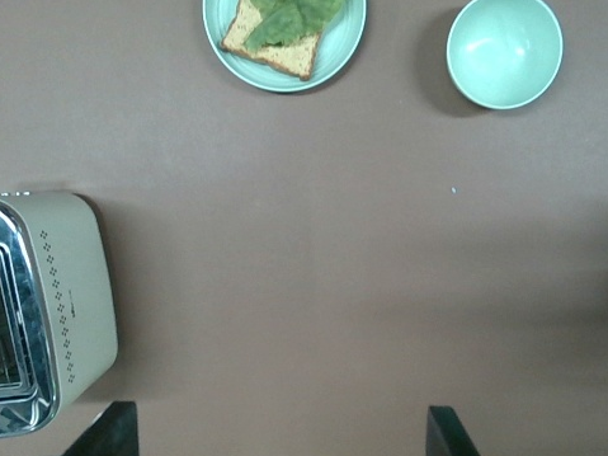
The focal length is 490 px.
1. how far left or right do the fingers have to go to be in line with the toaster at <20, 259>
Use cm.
28.0 cm to the left
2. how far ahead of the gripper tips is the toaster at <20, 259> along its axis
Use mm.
Approx. 322 mm
